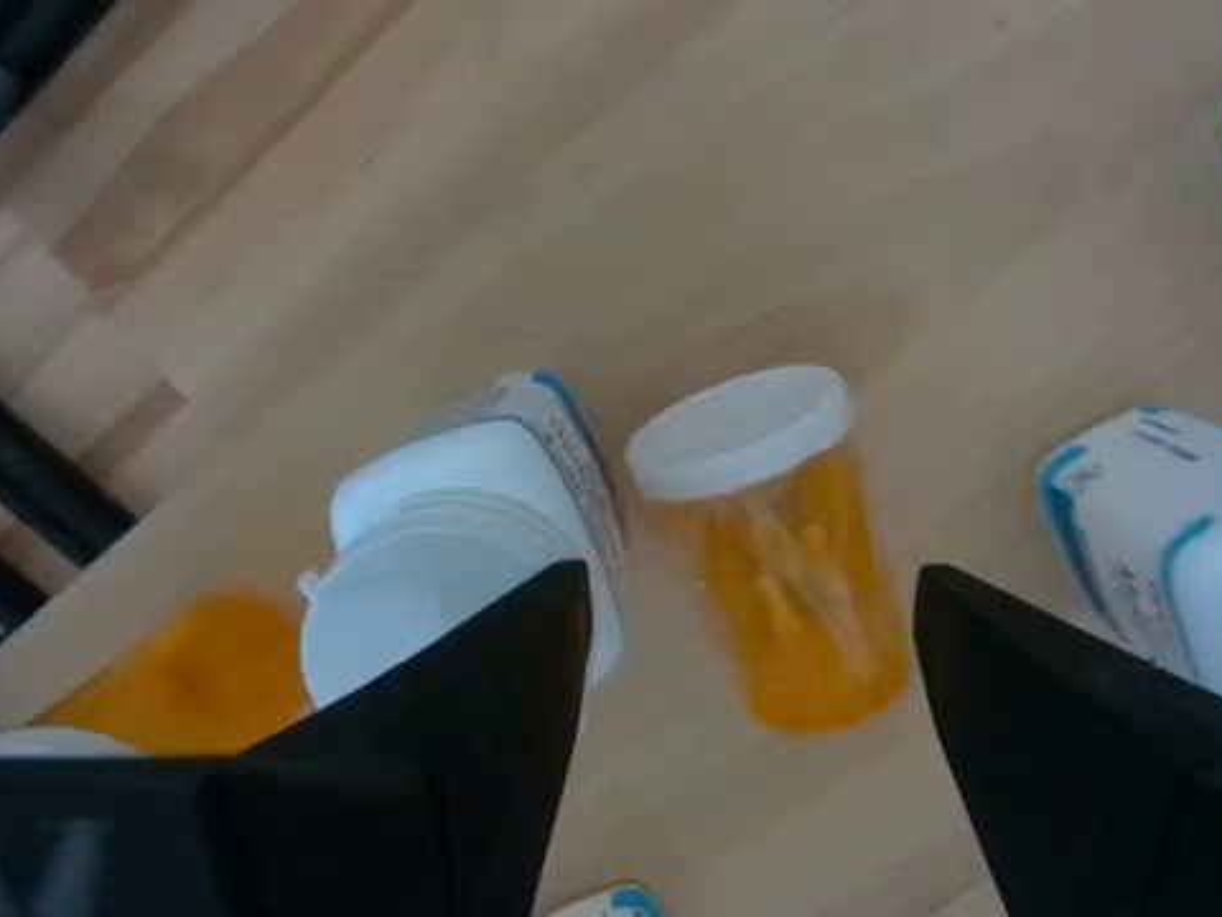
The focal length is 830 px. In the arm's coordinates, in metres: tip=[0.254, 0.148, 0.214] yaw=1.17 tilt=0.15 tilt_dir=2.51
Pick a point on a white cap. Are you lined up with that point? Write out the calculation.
White cap: at (739, 434)
Spot straight below the gripper: (738, 524)
Offset right in the picture ≈ 0.000 m
Offset up in the picture ≈ 0.015 m
Picture right, in the arm's axes = (cos(yaw), sin(yaw)) = (cos(1.17), sin(1.17)) = (0.390, 0.921)
Picture up, in the arm's axes = (-sin(yaw), cos(yaw)) = (-0.921, 0.390)
Move = offset right × picture right + offset up × picture up = 0.000 × (0.390, 0.921) + 0.015 × (-0.921, 0.390) = (-0.014, 0.006) m
Goal = tip + move = (0.254, 0.148) + (-0.014, 0.006) = (0.240, 0.154) m
Length of the move = √((-0.014)² + 0.006²) = 0.015 m
Lined up (within 0.02 m)? 0.015 < 0.02, so yes
